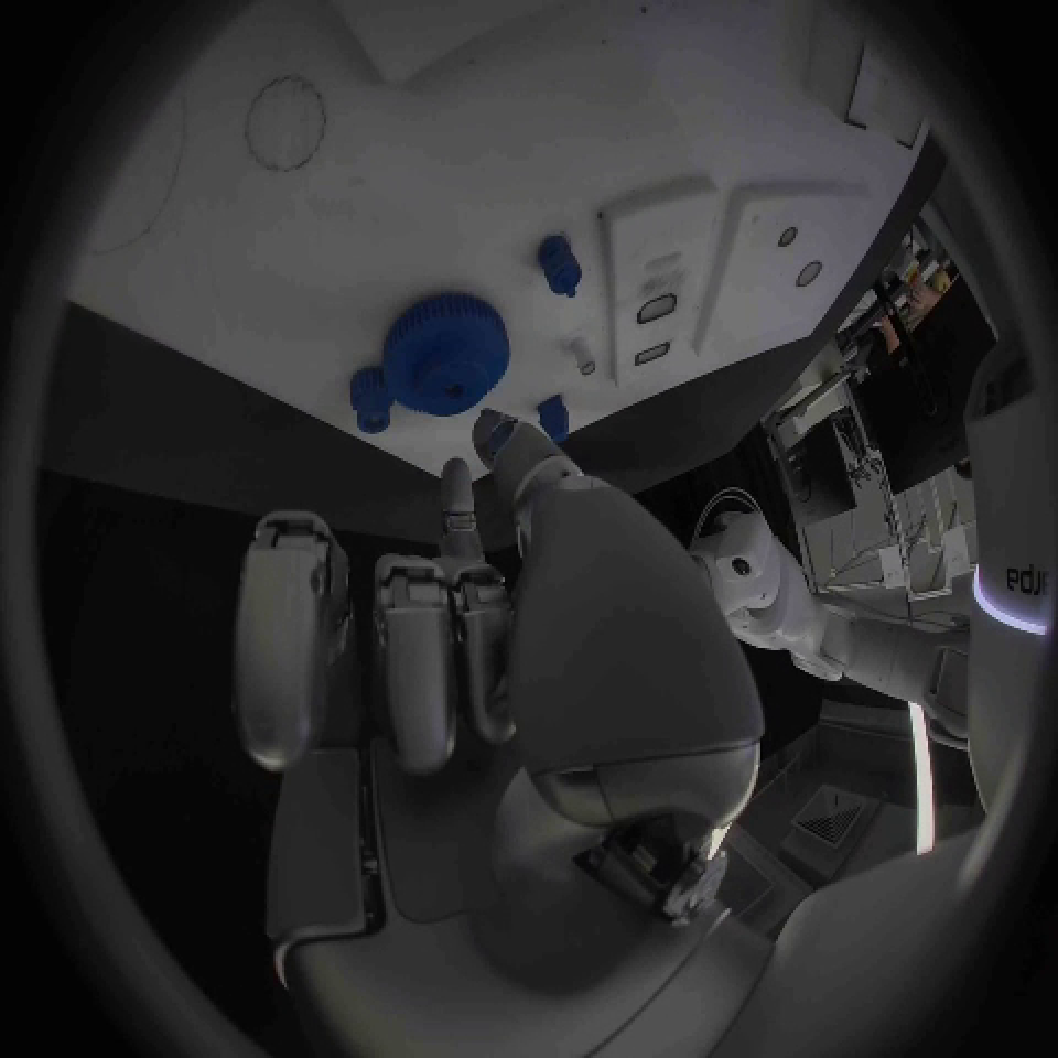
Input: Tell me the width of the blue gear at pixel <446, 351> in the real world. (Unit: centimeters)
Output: 5.5 centimetres.
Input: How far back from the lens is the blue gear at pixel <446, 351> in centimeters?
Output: 11.7 centimetres.
